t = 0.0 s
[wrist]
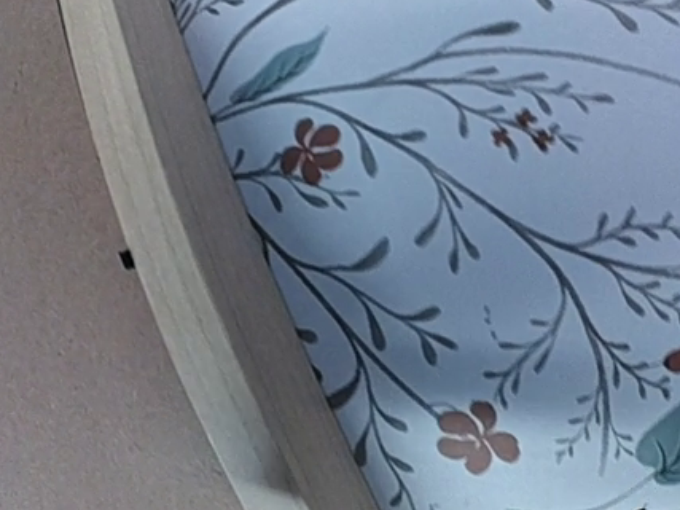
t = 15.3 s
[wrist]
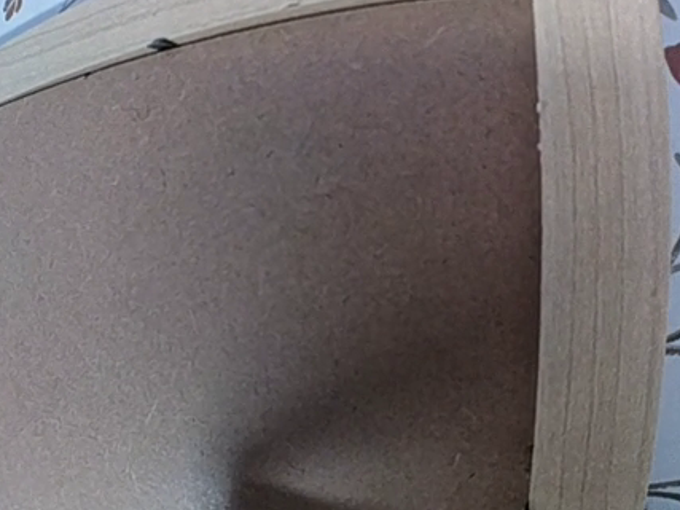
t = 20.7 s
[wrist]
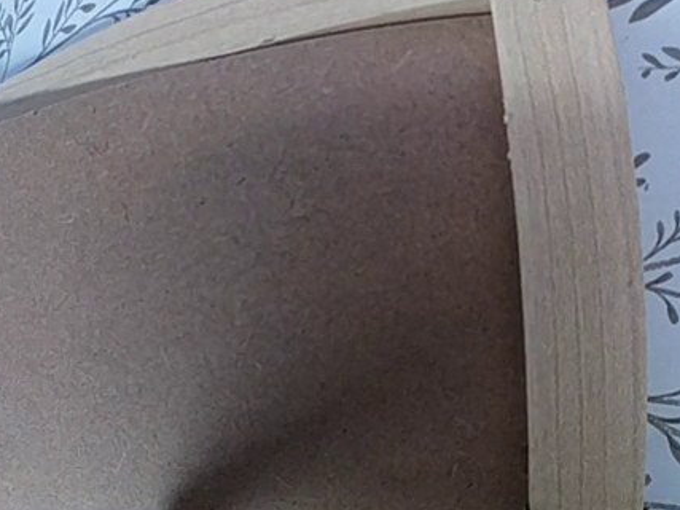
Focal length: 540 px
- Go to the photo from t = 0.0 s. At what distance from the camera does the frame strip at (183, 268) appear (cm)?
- approx. 10.8 cm
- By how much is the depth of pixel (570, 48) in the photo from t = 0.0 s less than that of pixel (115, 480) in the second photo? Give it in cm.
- 2.4 cm
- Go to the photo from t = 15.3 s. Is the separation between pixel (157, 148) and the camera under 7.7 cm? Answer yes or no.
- no
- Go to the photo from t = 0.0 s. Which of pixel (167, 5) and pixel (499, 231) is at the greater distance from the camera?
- pixel (167, 5)
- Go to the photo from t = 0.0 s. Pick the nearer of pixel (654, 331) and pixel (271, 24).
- pixel (654, 331)
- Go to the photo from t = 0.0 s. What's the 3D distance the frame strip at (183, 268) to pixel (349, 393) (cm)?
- approx. 4.9 cm
